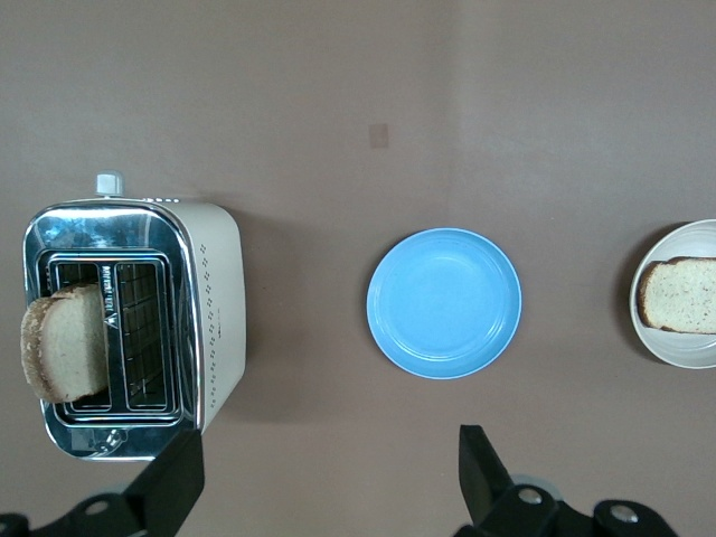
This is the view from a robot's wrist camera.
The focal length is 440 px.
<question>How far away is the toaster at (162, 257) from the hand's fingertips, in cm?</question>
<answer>28.2</answer>
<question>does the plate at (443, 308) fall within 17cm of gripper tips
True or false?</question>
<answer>false</answer>
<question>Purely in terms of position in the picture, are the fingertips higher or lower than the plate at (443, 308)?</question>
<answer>lower</answer>
